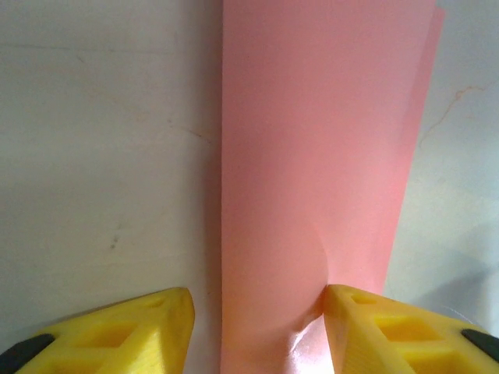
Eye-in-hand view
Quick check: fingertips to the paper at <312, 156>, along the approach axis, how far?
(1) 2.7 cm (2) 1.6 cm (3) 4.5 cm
1
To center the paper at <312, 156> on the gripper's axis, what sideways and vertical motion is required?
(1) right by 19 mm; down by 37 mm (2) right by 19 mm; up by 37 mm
2
